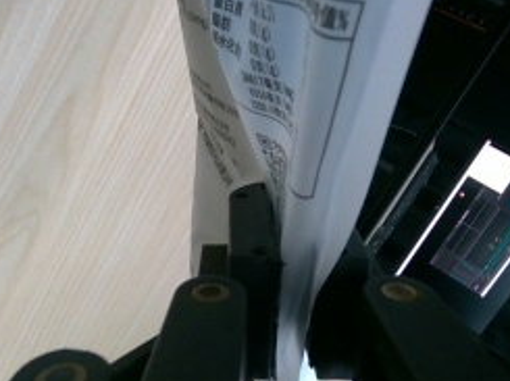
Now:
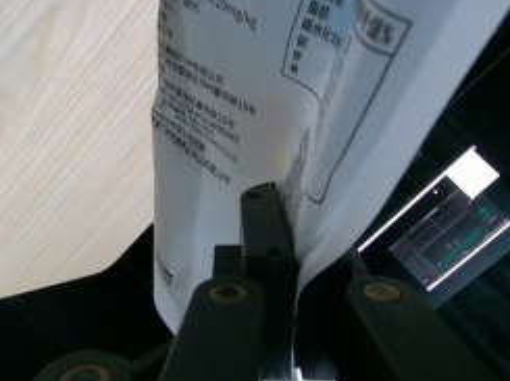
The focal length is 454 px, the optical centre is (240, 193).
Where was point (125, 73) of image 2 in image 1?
[146, 144]
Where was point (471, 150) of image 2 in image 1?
[487, 146]
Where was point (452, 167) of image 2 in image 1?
[472, 166]
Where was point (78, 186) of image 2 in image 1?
[117, 266]
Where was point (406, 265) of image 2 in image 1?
[452, 275]
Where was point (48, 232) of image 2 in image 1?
[96, 319]
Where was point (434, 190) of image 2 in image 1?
[460, 193]
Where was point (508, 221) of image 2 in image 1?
out of view
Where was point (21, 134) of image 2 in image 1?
[58, 225]
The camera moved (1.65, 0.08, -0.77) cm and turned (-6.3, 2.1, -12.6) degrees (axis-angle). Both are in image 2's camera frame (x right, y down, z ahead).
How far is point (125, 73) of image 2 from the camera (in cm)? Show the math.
Same point in image 1: (146, 144)
Lens distortion: small
With the camera's turn undone = (146, 144) rotated by (6.3, -2.1, 12.6) degrees = (145, 71)
Disparity in x = 145 - 125 = 20 px
Pixels from centre = 145 - 240 = -95 px
Depth = (focal length * move right - pixels from centre * move ahead) / disparity = (454 * 1.65 - (-95) * (-0.77)) / 20 = (749.1 - 73.15) / 20 = 675.95 / 20 = 33.8 cm
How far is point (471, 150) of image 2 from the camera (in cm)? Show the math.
Same point in image 1: (487, 146)
Lens distortion: small
With the camera's turn undone = (487, 146) rotated by (6.3, -2.1, 12.6) degrees = (478, 150)
Disparity in x = 478 - 471 = 7 px, too small to triangulate
Depth ≈ 121.5 cm
